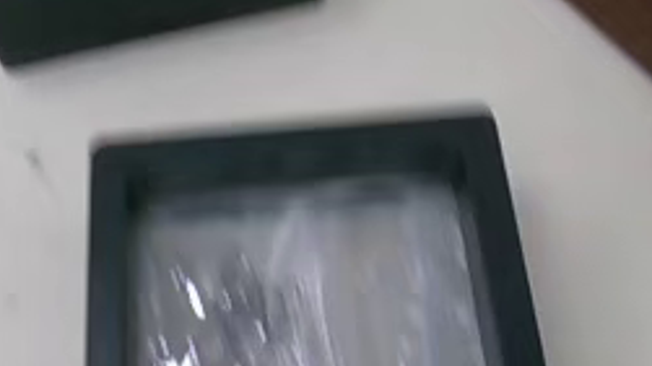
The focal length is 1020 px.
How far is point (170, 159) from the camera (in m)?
0.165
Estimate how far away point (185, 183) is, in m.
0.167
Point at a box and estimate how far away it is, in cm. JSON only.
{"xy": [310, 289], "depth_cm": 16.7}
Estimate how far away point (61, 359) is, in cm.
16.7
